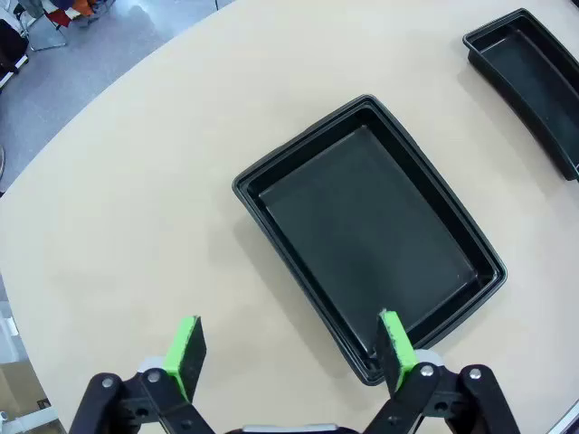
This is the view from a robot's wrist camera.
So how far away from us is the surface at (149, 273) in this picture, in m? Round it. 0.28 metres.
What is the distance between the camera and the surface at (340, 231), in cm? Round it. 26 centimetres.
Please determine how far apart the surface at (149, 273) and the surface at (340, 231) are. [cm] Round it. 17 centimetres.
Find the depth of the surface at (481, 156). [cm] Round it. 26 centimetres.
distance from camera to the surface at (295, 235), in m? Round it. 0.27 metres.
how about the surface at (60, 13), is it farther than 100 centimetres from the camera Yes.
